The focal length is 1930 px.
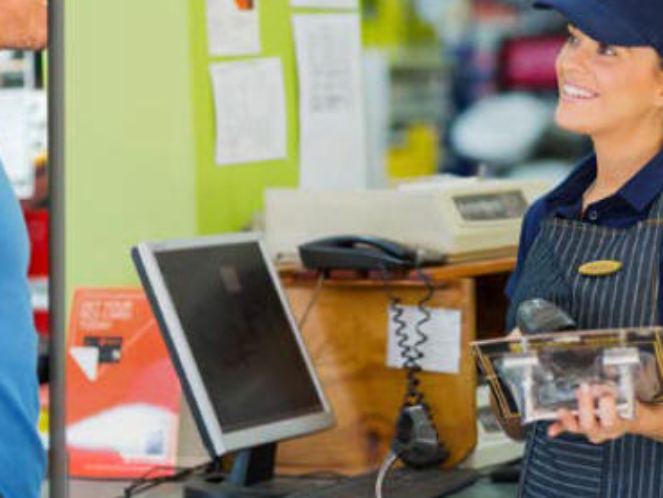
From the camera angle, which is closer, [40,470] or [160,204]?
[40,470]

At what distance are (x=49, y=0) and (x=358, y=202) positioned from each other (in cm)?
108

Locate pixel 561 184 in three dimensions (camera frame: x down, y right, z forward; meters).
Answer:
(-0.09, 0.34, 2.81)

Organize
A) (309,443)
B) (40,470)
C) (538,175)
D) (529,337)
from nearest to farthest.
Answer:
(529,337) → (40,470) → (309,443) → (538,175)

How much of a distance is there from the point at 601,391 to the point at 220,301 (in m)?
1.17

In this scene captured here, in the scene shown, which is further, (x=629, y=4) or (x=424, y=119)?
(x=424, y=119)

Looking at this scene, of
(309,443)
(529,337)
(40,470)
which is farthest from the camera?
(309,443)

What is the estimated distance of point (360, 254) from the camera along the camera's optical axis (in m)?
3.45

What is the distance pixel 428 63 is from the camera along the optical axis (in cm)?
939

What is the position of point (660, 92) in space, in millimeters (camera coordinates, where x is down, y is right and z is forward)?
(-221, 463, 2703)

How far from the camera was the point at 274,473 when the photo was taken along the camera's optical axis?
134 inches

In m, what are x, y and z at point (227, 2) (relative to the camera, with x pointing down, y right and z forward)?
(-0.46, -0.19, 3.62)

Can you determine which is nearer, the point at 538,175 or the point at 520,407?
the point at 520,407

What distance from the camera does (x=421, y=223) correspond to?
3.53 meters

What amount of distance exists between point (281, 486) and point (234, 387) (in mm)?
199

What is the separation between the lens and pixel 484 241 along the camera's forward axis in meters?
3.54

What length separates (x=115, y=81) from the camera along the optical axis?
3581 millimetres

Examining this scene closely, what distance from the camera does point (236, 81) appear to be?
367cm

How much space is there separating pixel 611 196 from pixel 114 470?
1189mm

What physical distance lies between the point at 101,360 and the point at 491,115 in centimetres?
575

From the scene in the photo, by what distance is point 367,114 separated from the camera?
4.05 meters

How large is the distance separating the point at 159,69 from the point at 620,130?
117 cm

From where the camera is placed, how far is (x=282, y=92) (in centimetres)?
376
